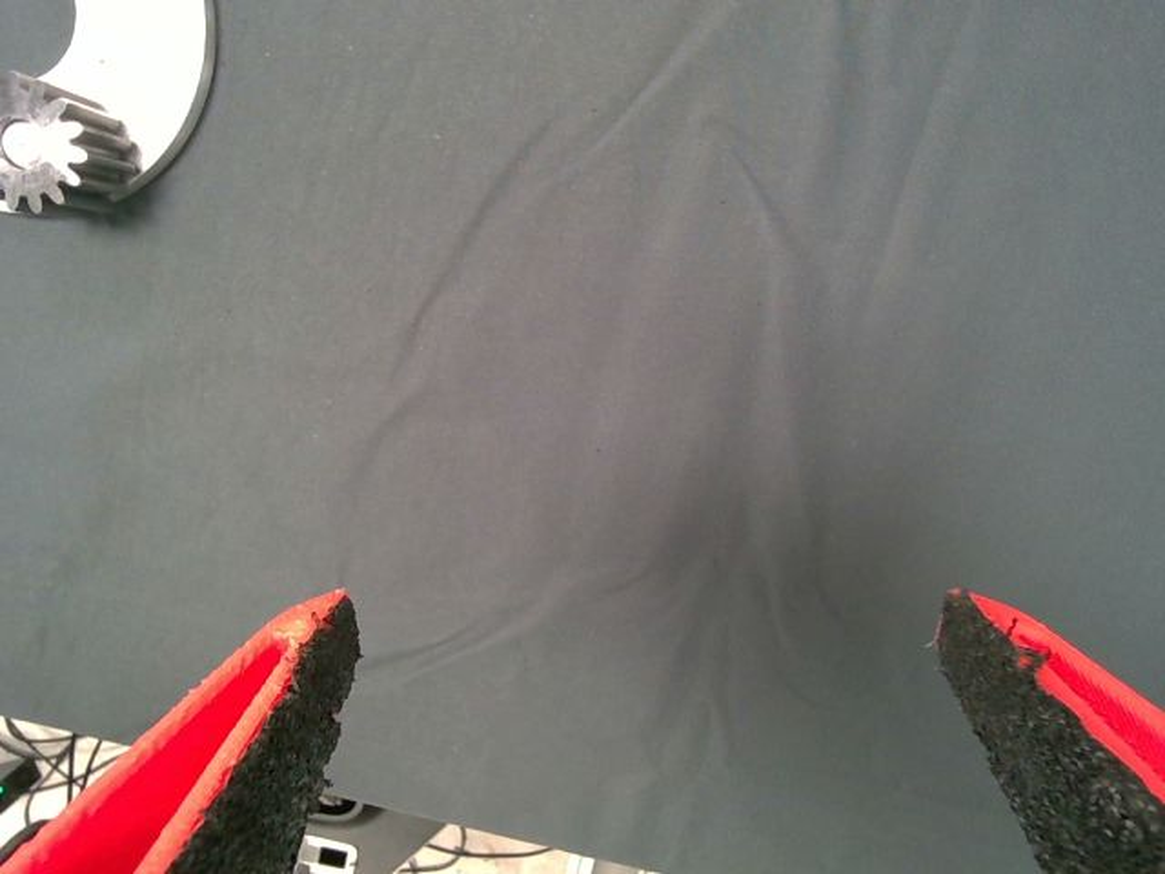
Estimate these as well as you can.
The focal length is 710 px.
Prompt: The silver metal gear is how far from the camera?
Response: About 0.233 metres.

